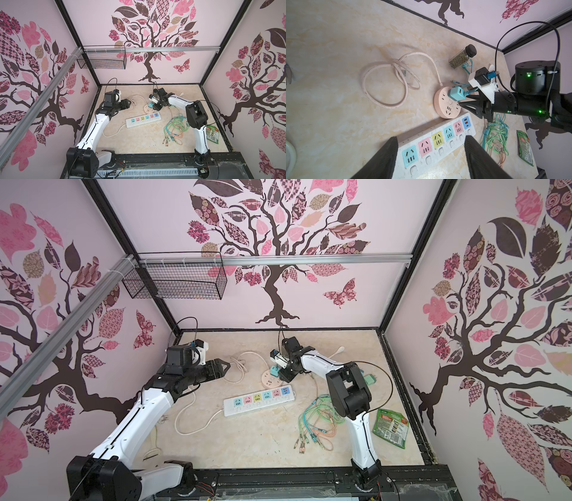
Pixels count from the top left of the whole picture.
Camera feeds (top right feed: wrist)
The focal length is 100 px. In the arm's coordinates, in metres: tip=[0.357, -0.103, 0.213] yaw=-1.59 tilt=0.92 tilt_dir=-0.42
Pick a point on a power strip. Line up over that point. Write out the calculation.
Power strip: pixel (434, 142)
Going straight down, the gripper lands at: (394, 131)
Gap right in the image ≈ 0.106 m
Gap up in the image ≈ -0.027 m
Image right, in the arm's axes = (cos(yaw), sin(yaw)) = (cos(-1.59), sin(-1.59)) = (-0.019, -1.000)
Image up, in the arm's axes = (-sin(yaw), cos(yaw)) = (1.000, -0.019)
Move = gap right × image right + gap up × image up = 0.106 × (-0.019, -1.000) + (-0.027) × (1.000, -0.019) = (-0.029, -0.105) m
Goal = tip + move = (0.357, -0.103) + (-0.029, -0.105) = (0.328, -0.208) m
Length of the move = √((-0.029)² + (-0.105)²) = 0.109 m
Lined up before the move (within 0.02 m)? 0.109 ≥ 0.02, so no
